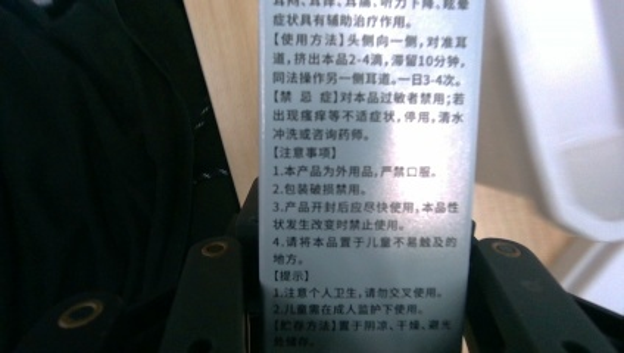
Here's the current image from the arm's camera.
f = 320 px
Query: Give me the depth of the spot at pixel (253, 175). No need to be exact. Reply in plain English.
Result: About 25 centimetres from the camera.
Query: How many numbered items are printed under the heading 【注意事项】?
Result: There are four numbered items under that heading.
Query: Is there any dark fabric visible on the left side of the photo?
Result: Yes, there is.
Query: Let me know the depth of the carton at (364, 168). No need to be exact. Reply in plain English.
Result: Depth: 7 centimetres.
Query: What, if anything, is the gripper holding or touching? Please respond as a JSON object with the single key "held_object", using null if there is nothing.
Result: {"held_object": "light-coloured box"}
